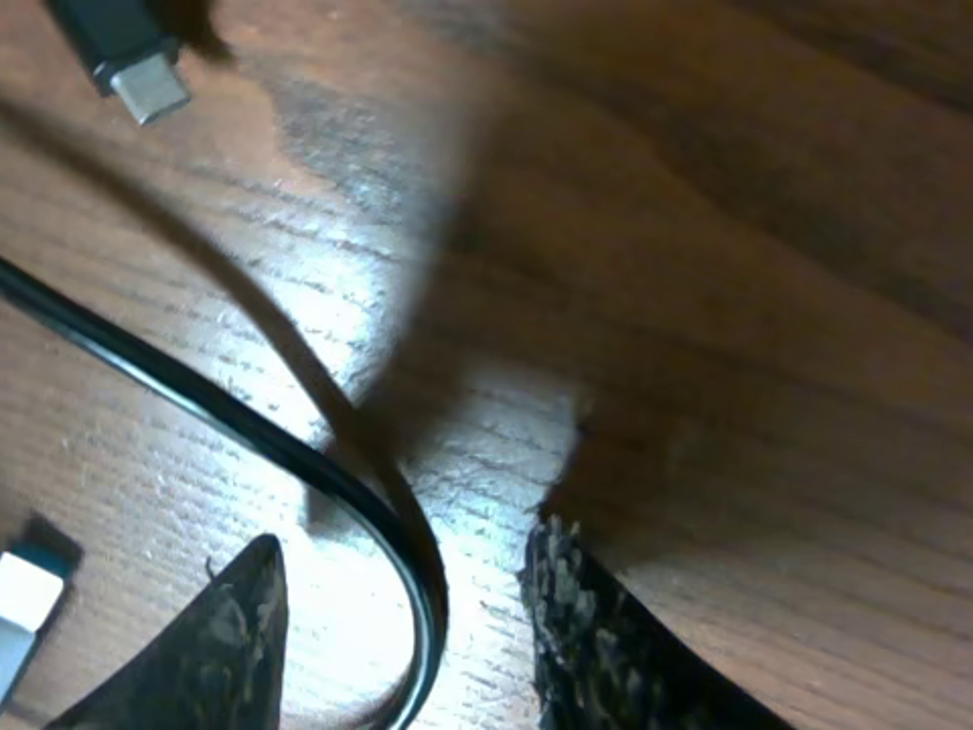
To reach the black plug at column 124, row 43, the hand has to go left.
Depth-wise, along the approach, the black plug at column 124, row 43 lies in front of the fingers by 11 millimetres.
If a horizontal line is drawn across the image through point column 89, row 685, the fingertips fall above it.
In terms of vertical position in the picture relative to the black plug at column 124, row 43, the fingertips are further down.
